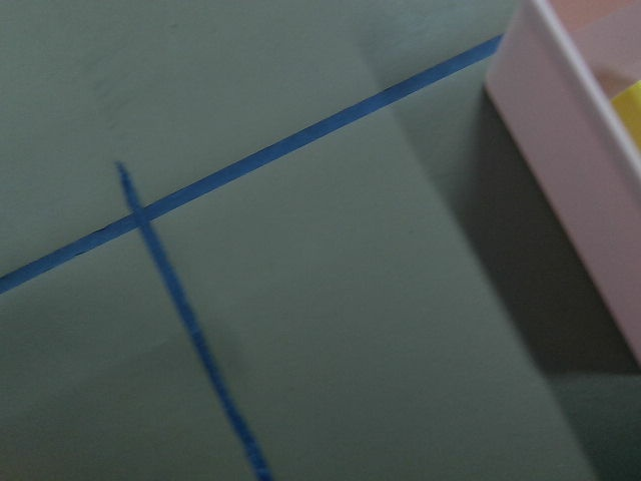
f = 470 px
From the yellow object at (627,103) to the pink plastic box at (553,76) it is 9.9 centimeters.
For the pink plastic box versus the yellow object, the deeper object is the yellow object.
